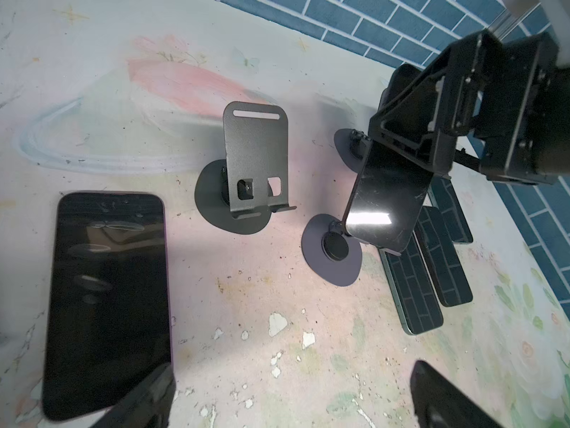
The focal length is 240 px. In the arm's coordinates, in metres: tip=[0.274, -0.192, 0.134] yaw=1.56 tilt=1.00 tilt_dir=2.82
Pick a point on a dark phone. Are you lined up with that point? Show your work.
Dark phone: pixel (109, 312)
Where the gripper would land, going straight down: (220, 369)
Error right in the picture ~ -0.085 m
Error up in the picture ~ 0.034 m
Picture right, in the arm's axes = (cos(yaw), sin(yaw)) = (cos(1.56), sin(1.56)) = (0.011, 1.000)
Picture up, in the arm's axes = (-sin(yaw), cos(yaw)) = (-1.000, 0.011)
Move = error right * picture right + error up * picture up = -0.085 * (0.011, 1.000) + 0.034 * (-1.000, 0.011) = (-0.035, -0.085) m
New position = tip + move = (0.274, -0.192) + (-0.035, -0.085) = (0.239, -0.277) m
Distance to move = sqrt((-0.035)**2 + (-0.085)**2) = 0.092 m
Lined up (within 0.02 m)? 0.092 >= 0.02, so no
